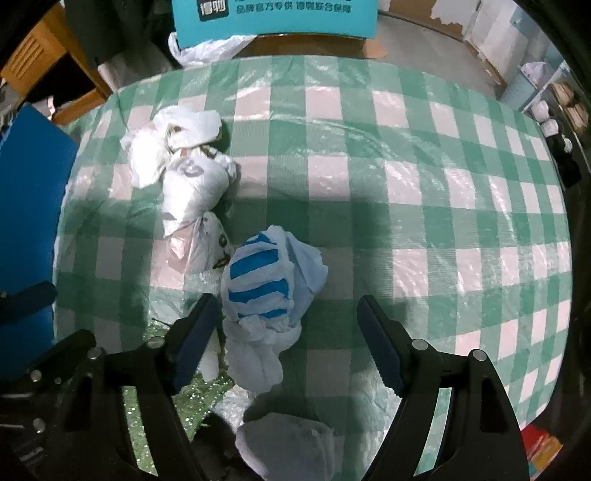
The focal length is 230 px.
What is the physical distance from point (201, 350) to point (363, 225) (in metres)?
0.127

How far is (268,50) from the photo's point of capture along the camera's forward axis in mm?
309

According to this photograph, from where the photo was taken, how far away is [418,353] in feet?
0.213

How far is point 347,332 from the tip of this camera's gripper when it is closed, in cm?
4.8

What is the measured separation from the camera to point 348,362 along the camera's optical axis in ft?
0.439

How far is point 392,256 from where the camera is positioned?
5.84 inches

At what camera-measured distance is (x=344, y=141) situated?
0.162 meters

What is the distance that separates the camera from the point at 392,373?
6.6 cm

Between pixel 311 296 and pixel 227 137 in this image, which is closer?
pixel 311 296

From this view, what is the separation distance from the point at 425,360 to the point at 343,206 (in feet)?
0.382

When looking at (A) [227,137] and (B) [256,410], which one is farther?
(A) [227,137]

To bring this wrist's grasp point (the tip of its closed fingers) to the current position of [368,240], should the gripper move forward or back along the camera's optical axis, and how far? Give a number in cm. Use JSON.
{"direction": "forward", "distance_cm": 2.2}

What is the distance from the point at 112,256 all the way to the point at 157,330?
72 millimetres

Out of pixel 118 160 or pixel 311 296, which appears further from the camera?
pixel 118 160

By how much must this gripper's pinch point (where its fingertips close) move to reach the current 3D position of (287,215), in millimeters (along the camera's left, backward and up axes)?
(0, -28, 53)

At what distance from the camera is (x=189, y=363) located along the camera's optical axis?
7.4 centimetres

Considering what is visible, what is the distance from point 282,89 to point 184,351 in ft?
0.647

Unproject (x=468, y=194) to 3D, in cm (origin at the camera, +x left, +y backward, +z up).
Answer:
(-15.8, -14.9, 3.9)

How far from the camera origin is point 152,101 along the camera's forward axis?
0.554 ft

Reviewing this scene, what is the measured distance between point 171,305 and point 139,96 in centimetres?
21.1

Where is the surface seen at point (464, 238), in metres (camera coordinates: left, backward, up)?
(-0.146, -0.145, 0.001)

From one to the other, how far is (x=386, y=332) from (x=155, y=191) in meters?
0.182

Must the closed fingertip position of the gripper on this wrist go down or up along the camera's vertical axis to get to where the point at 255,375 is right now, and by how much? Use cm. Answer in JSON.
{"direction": "down", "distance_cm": 3.5}

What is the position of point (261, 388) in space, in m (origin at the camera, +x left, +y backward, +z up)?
(0.013, -0.106, -0.082)

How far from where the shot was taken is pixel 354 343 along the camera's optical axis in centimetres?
13.7
